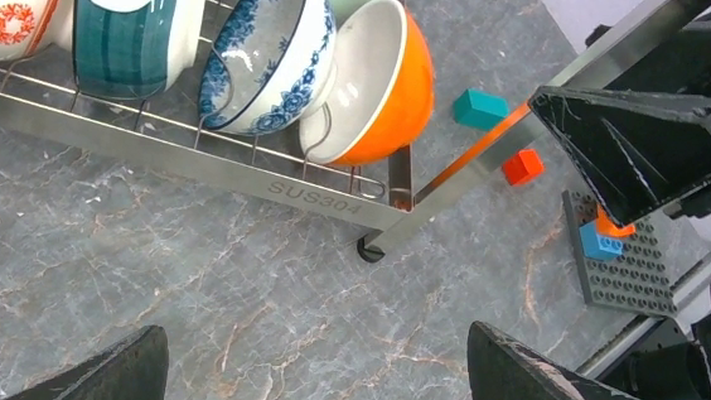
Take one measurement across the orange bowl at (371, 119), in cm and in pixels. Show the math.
Real size ≈ 9.6 cm
Edges: (346, 164), (409, 16)
Size in the image = √((409 - 346)² + (164 - 16)²) = 161 px
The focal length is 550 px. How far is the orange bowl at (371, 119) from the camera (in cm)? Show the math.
Depth = focal length × real size / size in the image = 550 × 9.6 / 161 = 32.8 cm
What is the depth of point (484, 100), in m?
0.542
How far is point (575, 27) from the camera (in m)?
0.726
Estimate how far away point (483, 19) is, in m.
0.641
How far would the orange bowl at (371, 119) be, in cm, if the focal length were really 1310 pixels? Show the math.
Depth = focal length × real size / size in the image = 1310 × 9.6 / 161 = 78.1 cm
